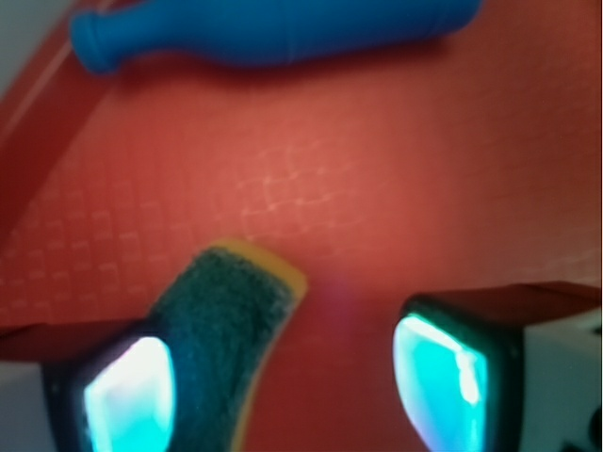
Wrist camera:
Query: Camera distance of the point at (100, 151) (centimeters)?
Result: roughly 9.8 cm
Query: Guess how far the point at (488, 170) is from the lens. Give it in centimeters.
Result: roughly 10.0 cm
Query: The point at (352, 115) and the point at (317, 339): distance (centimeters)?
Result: roughly 7.2 cm
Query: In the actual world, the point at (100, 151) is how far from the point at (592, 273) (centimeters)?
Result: roughly 17.4 cm
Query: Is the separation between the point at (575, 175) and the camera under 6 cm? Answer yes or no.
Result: no
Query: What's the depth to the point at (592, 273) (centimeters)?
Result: roughly 9.9 cm
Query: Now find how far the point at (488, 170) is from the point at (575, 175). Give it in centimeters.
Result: roughly 3.5 cm
